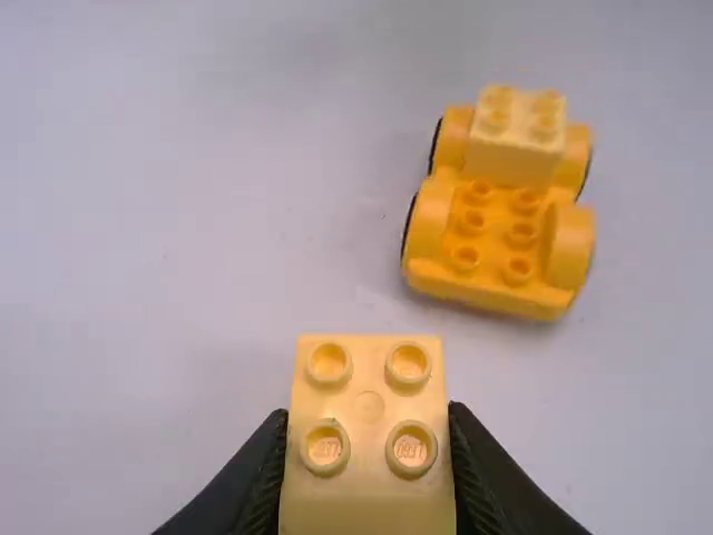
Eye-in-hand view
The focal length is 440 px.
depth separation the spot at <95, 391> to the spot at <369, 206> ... 1.9 inches
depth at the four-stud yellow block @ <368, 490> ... 3.1 inches
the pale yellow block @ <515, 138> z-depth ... 5.7 inches
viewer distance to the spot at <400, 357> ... 3.7 inches
